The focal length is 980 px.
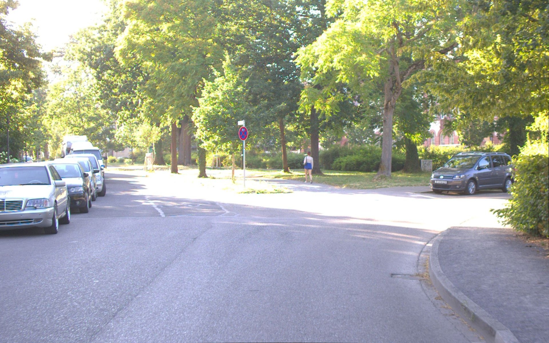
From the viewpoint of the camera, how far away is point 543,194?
51.5 feet

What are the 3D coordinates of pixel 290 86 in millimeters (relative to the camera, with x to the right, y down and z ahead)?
(1042, -4778, 57800)

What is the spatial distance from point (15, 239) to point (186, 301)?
9360 millimetres

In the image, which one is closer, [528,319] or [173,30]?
[528,319]

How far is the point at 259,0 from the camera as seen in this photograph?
58.9 metres

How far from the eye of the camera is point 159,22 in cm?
5904

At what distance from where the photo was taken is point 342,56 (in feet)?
134

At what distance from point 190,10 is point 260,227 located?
41017 millimetres

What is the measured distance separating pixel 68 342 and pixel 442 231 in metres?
13.8

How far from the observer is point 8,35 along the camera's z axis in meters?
40.7

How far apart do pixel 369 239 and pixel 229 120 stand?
30224 millimetres

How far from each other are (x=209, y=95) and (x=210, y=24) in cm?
428

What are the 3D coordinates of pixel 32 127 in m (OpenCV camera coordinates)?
(-12.34, -2.07, 50.30)

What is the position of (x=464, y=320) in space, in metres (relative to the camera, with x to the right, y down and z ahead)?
(1.90, 1.50, 9.70)

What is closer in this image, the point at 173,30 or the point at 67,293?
the point at 67,293

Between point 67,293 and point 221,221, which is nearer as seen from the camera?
point 67,293

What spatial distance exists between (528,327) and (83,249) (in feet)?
31.0

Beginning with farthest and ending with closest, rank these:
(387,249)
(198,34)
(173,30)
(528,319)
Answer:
(198,34), (173,30), (387,249), (528,319)

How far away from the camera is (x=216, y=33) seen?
194 feet

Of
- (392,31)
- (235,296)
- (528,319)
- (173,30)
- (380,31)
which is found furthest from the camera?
(173,30)

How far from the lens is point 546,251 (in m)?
14.7

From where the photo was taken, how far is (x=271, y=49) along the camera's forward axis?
58213 millimetres

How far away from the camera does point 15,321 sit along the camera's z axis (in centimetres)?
893
